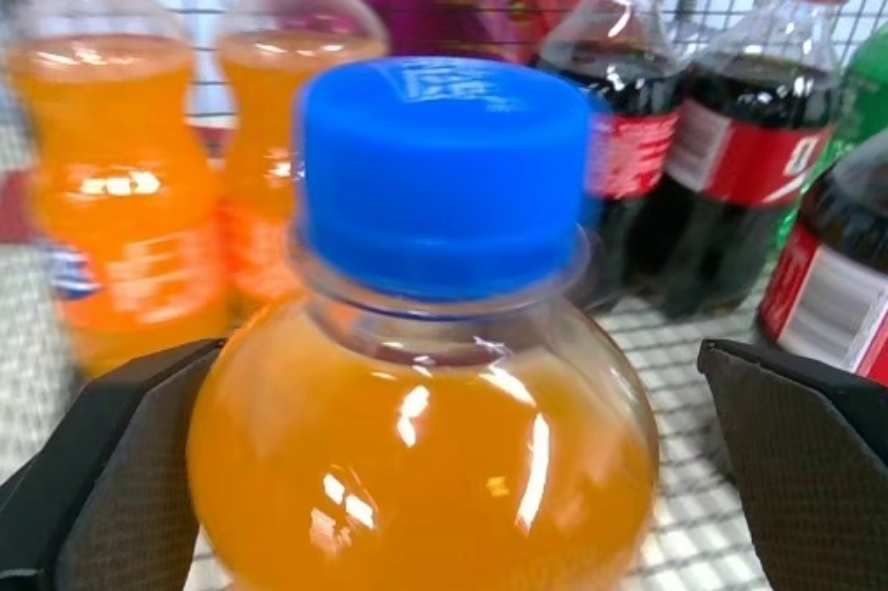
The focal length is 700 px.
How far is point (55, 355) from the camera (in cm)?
27.8
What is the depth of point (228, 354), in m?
0.082
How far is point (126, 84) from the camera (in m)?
0.209
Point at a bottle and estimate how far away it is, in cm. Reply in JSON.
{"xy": [422, 460], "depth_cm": 7.0}
